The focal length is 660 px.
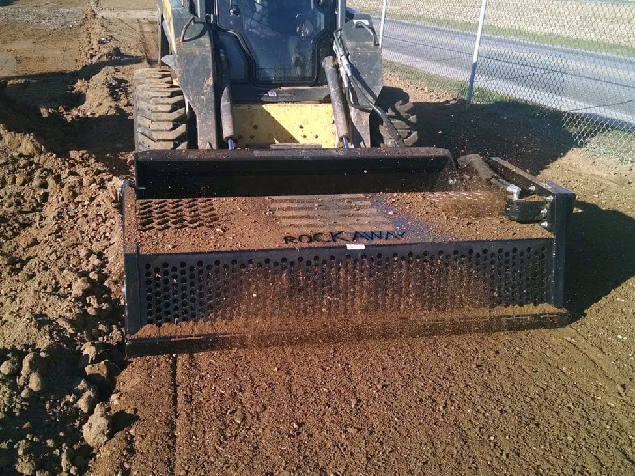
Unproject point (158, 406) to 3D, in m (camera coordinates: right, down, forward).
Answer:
(-0.87, 0.92, 3.58)

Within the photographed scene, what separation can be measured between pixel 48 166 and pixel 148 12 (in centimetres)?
2083

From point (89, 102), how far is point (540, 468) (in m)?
9.69

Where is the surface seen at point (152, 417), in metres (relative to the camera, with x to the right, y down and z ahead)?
(-0.89, 0.96, 3.50)

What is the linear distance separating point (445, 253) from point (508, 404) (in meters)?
0.99

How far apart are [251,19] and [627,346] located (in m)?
4.30

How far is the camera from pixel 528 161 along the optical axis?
851 centimetres

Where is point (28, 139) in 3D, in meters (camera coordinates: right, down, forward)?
(-3.30, -1.12, 7.44)

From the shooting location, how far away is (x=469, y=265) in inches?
164

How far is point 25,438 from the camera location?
3292 mm

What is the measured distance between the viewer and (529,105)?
10.8 m

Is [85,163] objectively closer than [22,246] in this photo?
No

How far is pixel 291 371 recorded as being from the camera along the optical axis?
12.8 ft

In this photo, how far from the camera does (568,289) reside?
16.5ft

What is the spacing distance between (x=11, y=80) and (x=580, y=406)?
1277 centimetres

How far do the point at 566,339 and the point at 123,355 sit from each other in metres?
2.89

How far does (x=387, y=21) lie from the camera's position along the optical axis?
1850 centimetres

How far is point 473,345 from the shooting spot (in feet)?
13.9

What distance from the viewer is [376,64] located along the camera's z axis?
6239 mm

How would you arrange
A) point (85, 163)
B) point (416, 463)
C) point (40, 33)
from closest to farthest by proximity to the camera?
point (416, 463)
point (85, 163)
point (40, 33)

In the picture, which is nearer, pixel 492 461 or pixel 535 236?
pixel 492 461

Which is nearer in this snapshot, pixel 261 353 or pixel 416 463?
pixel 416 463

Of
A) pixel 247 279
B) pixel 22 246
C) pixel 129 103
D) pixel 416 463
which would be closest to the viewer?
pixel 416 463
